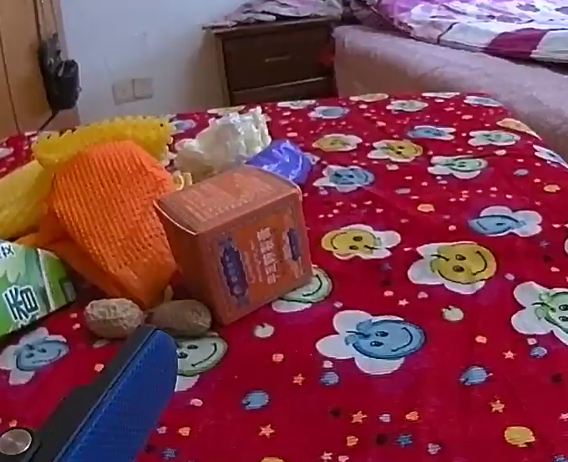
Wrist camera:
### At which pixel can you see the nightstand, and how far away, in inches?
x=276, y=60, 70.7 in

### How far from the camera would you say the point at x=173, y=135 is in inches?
It's 18.2 in away.

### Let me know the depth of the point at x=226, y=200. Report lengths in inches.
Its depth is about 8.1 in.

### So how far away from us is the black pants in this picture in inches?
The camera can't see the black pants from here.

